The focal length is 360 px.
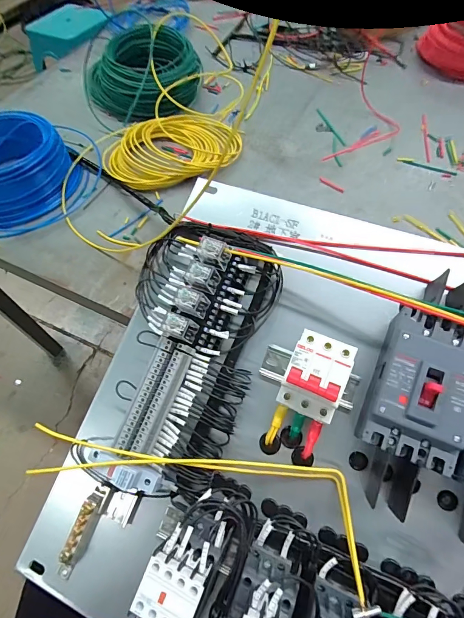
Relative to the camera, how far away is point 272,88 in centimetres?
72.6

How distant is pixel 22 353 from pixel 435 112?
1.23 m

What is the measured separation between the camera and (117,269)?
0.51m

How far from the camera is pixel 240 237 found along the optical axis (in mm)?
437

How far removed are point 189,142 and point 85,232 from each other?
0.24m

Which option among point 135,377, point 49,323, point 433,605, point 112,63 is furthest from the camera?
point 49,323

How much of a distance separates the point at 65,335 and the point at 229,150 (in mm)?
834

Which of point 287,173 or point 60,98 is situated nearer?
point 287,173

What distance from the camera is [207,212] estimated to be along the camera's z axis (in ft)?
1.52

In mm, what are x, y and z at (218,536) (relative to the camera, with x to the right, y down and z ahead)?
(-11, 196, 311)

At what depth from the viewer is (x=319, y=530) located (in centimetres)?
35.7

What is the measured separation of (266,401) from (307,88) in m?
0.63

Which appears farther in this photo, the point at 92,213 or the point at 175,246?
the point at 92,213

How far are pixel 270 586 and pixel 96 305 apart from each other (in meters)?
0.36

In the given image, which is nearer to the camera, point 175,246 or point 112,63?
point 175,246

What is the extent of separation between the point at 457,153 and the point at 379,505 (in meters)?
0.57

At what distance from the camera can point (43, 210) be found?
578 millimetres

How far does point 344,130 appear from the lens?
25.68 inches

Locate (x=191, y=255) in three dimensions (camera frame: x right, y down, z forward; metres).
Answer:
(-0.049, -0.065, 0.437)

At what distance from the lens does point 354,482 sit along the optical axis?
1.194ft

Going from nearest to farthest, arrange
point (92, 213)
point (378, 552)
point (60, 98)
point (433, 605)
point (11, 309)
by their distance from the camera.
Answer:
point (433, 605)
point (378, 552)
point (92, 213)
point (60, 98)
point (11, 309)

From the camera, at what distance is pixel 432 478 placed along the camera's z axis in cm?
35.1

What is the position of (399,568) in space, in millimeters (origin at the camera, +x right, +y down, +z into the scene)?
(155, 240, 334)
